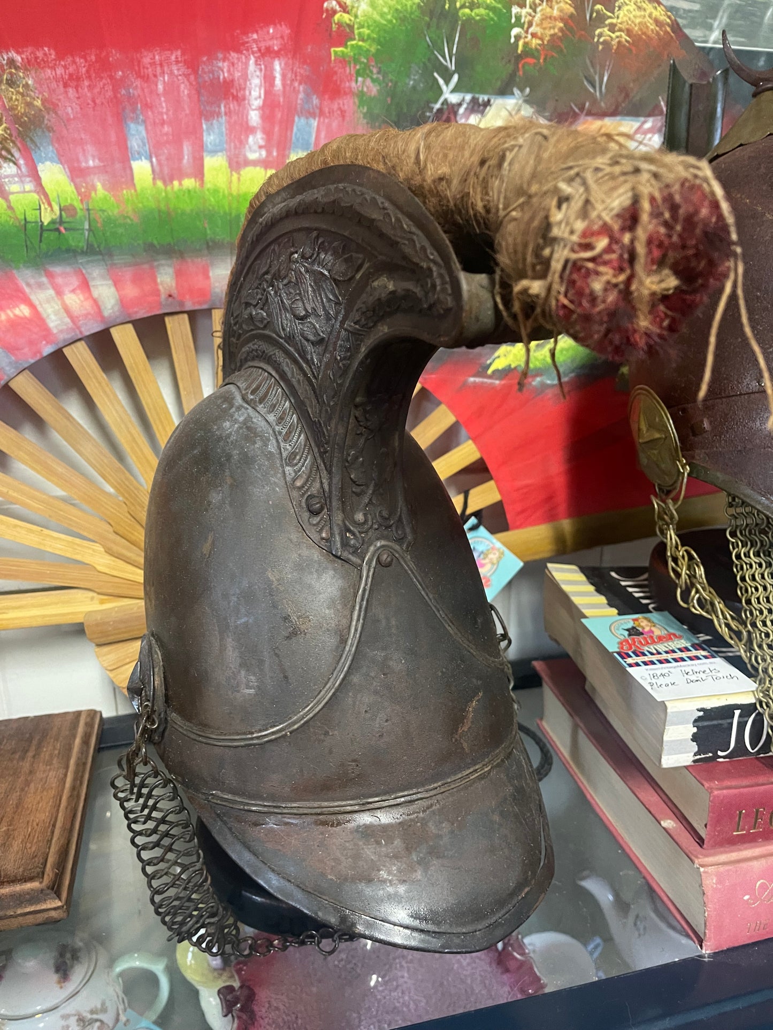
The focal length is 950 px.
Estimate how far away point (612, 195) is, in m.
0.27
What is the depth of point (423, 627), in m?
0.40
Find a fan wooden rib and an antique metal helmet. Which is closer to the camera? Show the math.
Fan wooden rib: at (83, 443), depth ≈ 53.9 cm
Antique metal helmet: at (338, 592), depth ≈ 38.5 cm
Compare the depths: 38.5 < 53.9
Answer: antique metal helmet
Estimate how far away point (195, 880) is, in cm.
45.5
